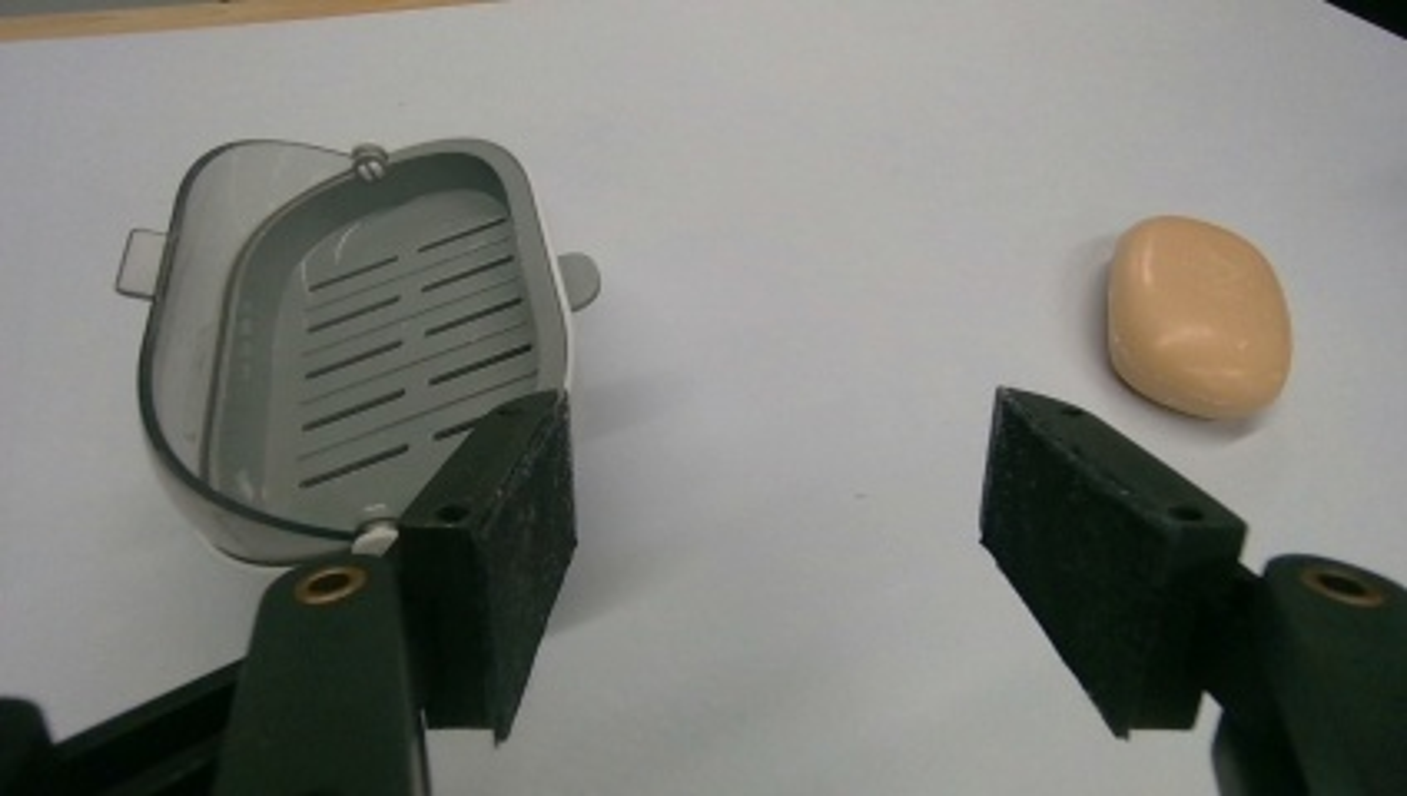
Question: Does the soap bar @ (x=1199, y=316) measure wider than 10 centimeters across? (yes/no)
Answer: No

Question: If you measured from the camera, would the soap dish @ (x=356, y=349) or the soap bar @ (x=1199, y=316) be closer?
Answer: soap dish

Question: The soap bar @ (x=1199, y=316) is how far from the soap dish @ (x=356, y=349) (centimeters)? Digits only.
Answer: 25.3

